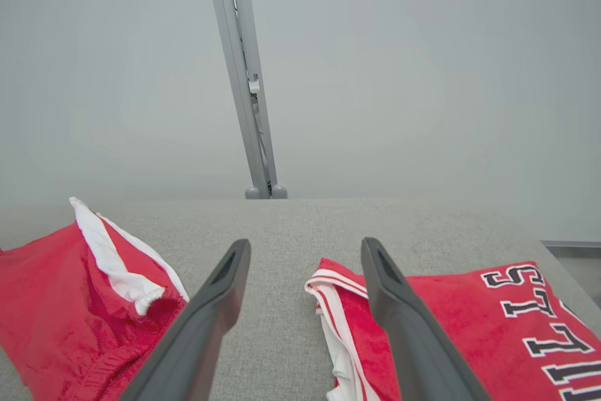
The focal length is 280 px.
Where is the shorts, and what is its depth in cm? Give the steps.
Location: (57, 295)
Edges: (18, 372), (121, 229)
Size in the image = sqrt((121 - 18)^2 + (372 - 229)^2) = 176 px
True size ≈ 15.5 cm
Distance from the camera = focal length * true size / size in the image = 280 * 15.5 / 176 = 24.7 cm
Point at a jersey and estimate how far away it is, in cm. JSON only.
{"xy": [474, 322], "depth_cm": 19.8}
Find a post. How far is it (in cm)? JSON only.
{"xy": [249, 111], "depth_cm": 60.2}
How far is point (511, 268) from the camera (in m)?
0.246
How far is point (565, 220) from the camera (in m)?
0.660
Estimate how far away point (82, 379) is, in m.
0.179
